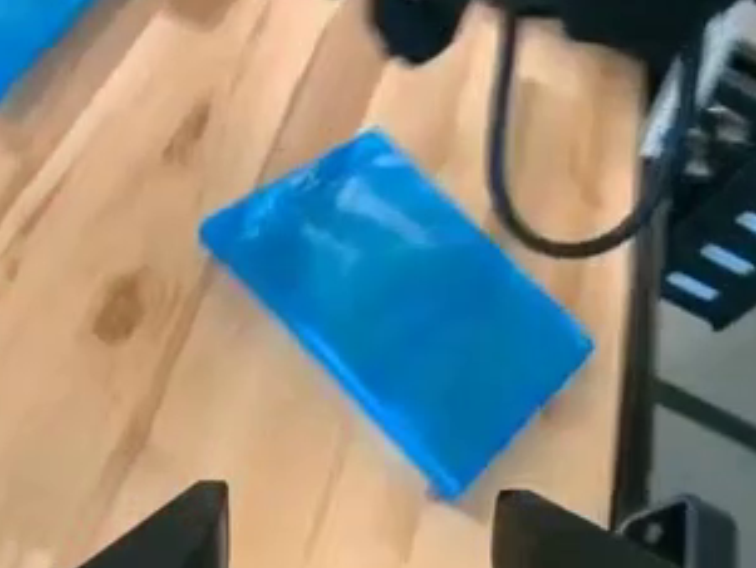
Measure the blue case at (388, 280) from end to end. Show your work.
Physical size ≈ 18.1 cm
Endpoints: (288, 175), (523, 424)
Size in the image = √((523 - 288)² + (424 - 175)²) = 342 px
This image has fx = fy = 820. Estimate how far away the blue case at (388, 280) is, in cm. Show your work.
Distance from the camera = focal length × physical size / size in the image = 820 × 18.1 / 342 = 43.4 cm
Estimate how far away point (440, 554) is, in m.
0.37
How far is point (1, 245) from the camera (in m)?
0.36
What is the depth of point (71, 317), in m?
0.36
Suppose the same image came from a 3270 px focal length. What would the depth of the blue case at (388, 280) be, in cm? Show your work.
Distance from the camera = focal length × physical size / size in the image = 3270 × 18.1 / 342 = 173.1 cm
